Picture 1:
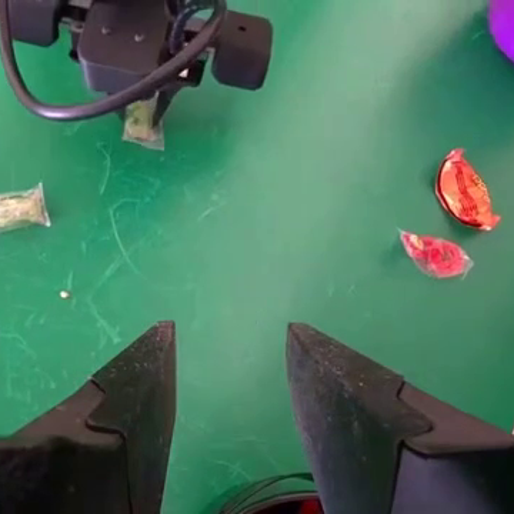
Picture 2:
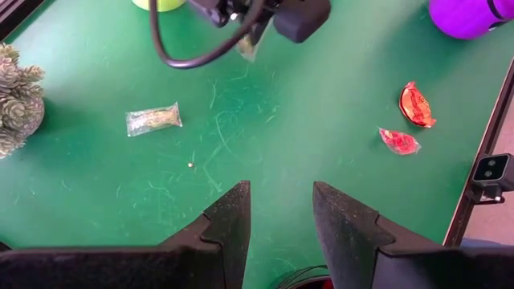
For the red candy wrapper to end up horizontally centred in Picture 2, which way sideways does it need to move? Left
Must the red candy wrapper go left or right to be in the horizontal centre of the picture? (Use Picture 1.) Left
